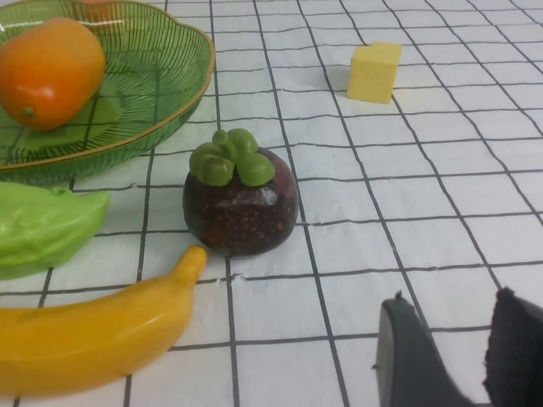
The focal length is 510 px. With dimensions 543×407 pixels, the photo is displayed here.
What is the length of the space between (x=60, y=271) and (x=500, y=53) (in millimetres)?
415

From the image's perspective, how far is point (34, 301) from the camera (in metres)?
0.264

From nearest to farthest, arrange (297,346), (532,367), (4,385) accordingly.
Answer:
1. (532,367)
2. (4,385)
3. (297,346)

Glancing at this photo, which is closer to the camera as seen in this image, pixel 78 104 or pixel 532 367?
pixel 532 367

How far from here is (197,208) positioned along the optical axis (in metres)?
0.266

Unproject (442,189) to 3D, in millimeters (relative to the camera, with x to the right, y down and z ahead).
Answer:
(110, -9, 336)

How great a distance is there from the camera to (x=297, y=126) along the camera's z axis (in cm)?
38.8

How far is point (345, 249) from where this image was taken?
0.296m

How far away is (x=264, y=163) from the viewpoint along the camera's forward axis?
0.262m

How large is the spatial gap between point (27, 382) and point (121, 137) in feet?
0.672

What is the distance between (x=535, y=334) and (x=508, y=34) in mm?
479

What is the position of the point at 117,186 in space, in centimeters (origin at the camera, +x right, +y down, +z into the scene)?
(-10.1, -1.1, 33.4)

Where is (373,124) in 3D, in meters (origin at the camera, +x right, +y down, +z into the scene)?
(0.077, -0.059, 0.392)

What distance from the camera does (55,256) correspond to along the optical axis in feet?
0.882

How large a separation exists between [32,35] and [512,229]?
0.343 m

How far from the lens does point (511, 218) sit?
0.316m

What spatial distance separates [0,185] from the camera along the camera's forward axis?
0.859 feet

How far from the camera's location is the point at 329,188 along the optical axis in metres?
0.336

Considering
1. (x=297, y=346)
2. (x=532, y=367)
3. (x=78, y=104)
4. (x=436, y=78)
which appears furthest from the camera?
(x=436, y=78)

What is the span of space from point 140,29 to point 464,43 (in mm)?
297

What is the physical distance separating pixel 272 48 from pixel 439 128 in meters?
0.181

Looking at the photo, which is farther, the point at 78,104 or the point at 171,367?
the point at 78,104
